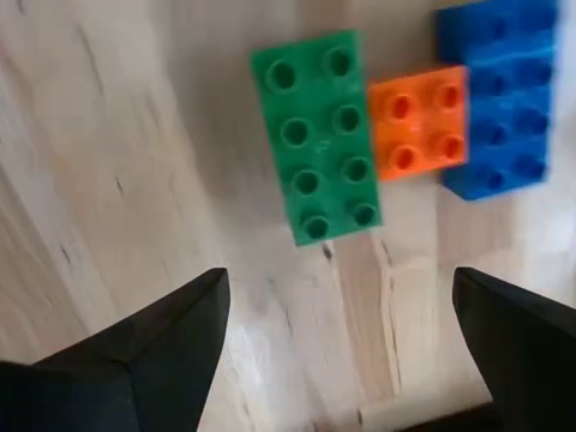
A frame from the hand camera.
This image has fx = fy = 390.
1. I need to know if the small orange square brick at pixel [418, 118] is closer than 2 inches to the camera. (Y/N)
N
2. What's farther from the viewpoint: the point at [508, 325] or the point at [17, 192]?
the point at [17, 192]
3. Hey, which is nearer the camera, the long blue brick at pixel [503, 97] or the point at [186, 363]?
the point at [186, 363]
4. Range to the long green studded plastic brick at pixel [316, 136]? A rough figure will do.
about 5 inches
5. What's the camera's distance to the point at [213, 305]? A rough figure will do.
about 4 inches
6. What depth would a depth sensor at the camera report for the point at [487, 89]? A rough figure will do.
about 5 inches
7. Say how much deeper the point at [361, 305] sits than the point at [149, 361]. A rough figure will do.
about 4 inches
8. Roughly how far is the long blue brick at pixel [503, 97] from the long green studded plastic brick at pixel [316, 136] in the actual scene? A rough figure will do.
about 3 inches
